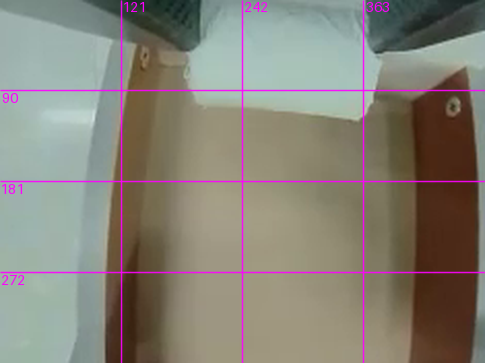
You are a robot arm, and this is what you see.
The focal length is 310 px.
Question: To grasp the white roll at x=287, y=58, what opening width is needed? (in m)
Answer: 0.030 m

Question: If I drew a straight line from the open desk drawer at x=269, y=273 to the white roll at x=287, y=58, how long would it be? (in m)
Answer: 0.120 m

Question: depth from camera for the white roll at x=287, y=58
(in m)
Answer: 0.079 m

